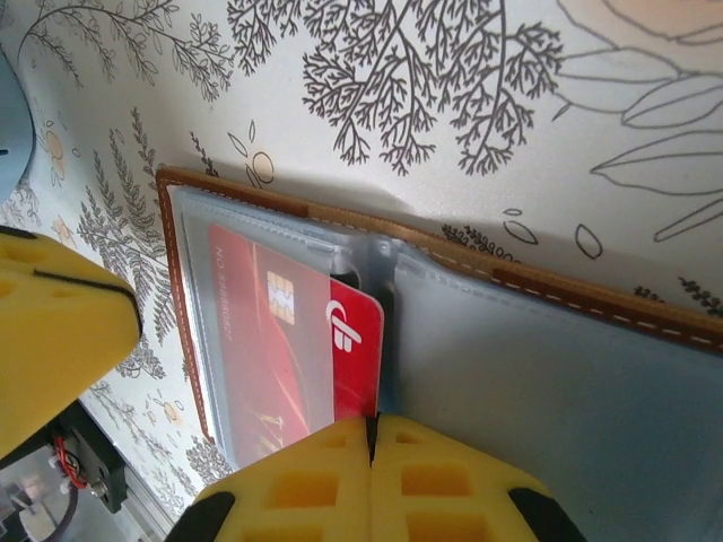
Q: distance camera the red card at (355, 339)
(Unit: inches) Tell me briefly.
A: 3.3 in from the camera.
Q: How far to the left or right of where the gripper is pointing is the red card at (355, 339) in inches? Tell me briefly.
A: 0.1 in left, more or less.
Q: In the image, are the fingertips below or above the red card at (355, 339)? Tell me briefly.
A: In the image, the fingertips are below the red card at (355, 339).
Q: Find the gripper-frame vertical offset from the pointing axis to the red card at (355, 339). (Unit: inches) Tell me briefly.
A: Looks like 1.0 in up.
